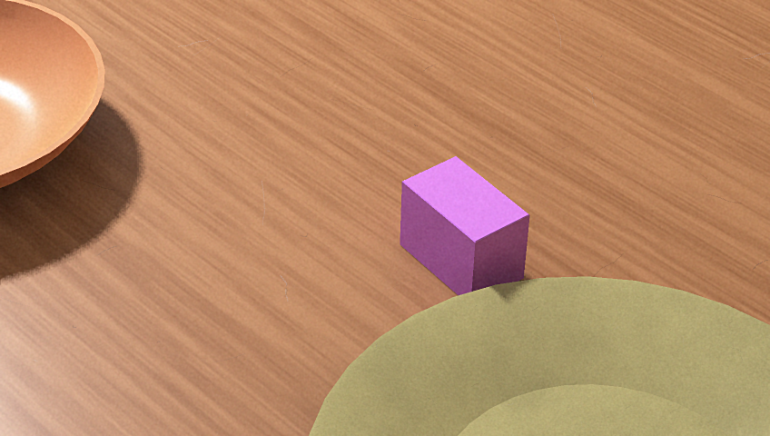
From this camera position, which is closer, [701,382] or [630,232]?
[701,382]

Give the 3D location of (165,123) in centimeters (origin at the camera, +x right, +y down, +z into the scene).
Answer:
(-10.2, -4.4, 80.8)

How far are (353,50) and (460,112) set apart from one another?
0.232 feet

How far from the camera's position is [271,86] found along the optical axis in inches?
32.73

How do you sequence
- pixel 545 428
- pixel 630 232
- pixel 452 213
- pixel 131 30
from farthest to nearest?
pixel 131 30, pixel 630 232, pixel 452 213, pixel 545 428

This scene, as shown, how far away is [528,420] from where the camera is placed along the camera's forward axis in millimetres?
664

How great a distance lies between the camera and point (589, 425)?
0.663 m

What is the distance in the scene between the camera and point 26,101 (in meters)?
0.811

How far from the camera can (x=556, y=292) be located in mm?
700

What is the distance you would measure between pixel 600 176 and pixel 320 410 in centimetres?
20.4

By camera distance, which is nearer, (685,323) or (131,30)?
(685,323)

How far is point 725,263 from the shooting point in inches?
29.18

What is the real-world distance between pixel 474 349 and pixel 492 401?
2.3cm

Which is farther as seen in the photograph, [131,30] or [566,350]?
[131,30]

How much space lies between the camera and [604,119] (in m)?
0.817

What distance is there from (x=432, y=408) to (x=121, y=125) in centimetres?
23.2

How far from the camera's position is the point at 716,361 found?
680 mm

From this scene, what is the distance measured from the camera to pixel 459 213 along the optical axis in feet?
2.323

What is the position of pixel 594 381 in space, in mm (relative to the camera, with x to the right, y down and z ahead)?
(82, 64, 680)

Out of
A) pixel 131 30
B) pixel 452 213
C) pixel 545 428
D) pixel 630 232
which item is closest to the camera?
pixel 545 428

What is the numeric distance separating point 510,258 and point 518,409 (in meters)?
0.074

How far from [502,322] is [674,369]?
0.069m

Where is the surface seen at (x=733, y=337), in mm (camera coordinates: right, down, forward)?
(137, 47, 685)
